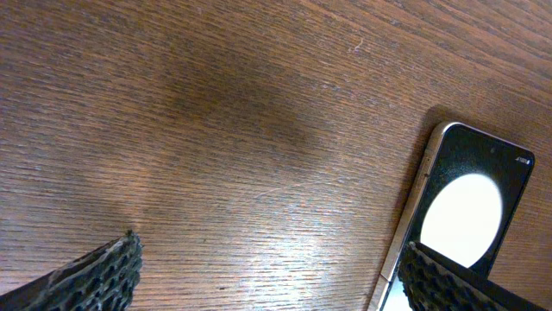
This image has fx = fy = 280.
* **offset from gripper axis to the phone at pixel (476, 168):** right by 10.2 cm / up by 0.5 cm
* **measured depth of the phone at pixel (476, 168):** 14.0 cm
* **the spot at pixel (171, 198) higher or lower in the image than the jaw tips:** higher
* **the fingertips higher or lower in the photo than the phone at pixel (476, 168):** lower
